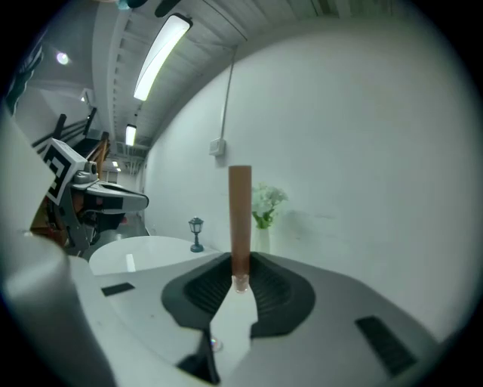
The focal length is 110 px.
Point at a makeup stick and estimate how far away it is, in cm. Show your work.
Position in the image: (239, 218)
Edge pixels: (230, 229), (250, 229)
Apparent span = 250 - 230 = 20 px
Actual span ~ 1.7 cm
Depth = focal length * actual span / apparent span = 110 * 1.7 / 20 = 9.3 cm
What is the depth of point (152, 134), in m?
2.341
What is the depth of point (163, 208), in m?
1.257
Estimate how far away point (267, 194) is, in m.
0.299
